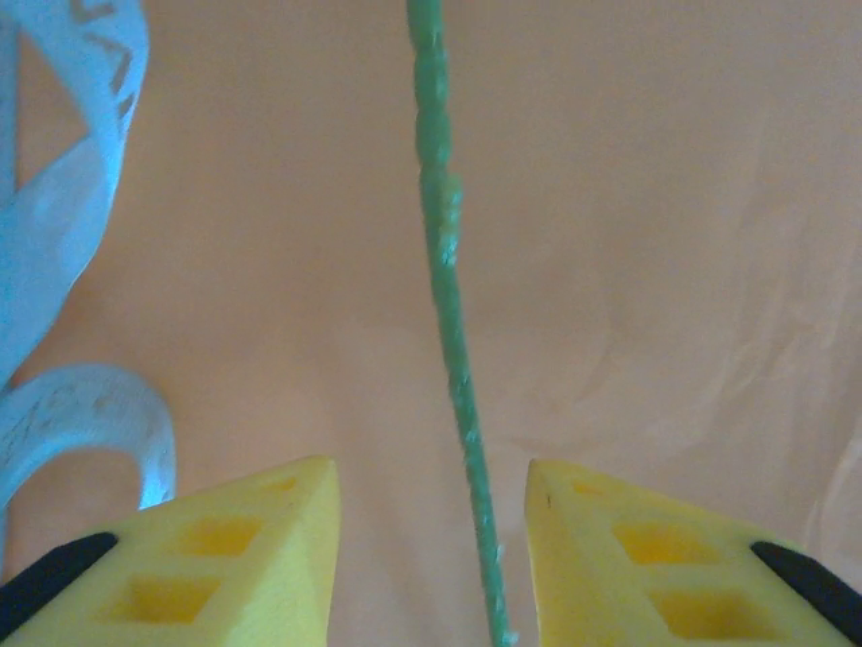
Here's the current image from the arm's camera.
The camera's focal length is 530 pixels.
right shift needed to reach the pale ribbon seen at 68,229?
nope
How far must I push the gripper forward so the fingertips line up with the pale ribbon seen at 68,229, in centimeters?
3.0 cm
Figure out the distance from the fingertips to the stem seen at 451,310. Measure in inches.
1.5 in
